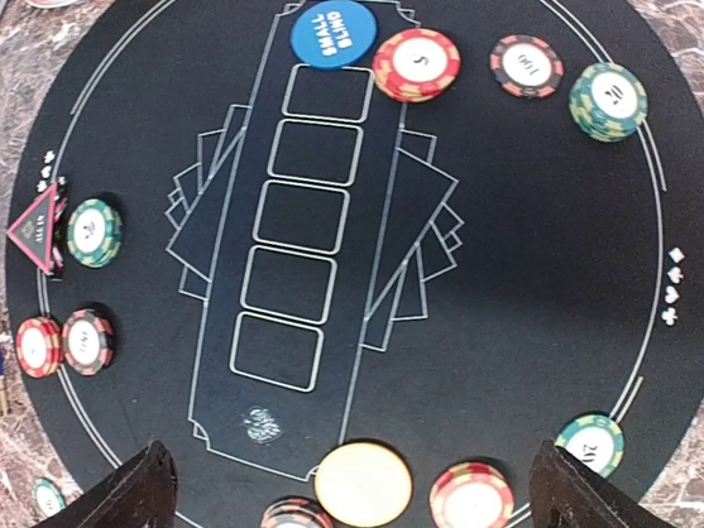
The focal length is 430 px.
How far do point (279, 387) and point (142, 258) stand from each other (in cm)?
11.1

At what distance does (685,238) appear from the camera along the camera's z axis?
0.19 metres

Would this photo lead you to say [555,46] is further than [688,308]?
Yes

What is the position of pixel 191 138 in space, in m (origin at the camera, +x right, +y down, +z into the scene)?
(-0.095, -0.074, 0.236)

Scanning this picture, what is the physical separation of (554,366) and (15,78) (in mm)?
459

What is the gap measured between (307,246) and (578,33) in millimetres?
199

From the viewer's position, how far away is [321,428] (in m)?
0.21

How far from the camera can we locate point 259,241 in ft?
0.73

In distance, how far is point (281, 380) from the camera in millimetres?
216

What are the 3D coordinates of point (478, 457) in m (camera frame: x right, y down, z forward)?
(0.063, 0.097, 0.196)

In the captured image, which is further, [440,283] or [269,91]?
[269,91]

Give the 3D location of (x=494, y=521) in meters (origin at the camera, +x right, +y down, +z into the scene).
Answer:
(0.071, 0.129, 0.182)

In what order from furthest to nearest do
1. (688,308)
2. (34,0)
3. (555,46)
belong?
(34,0)
(555,46)
(688,308)

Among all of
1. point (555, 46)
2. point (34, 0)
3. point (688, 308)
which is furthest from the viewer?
point (34, 0)

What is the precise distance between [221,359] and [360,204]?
0.11 metres

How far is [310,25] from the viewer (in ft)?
0.74

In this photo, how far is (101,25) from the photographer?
26.1 centimetres

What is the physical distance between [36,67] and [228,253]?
26.3 cm

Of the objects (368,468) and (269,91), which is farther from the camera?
(269,91)

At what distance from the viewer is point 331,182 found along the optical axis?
0.22 meters

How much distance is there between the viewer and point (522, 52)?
204 mm

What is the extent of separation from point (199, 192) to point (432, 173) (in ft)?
0.42

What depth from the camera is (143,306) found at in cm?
23.3
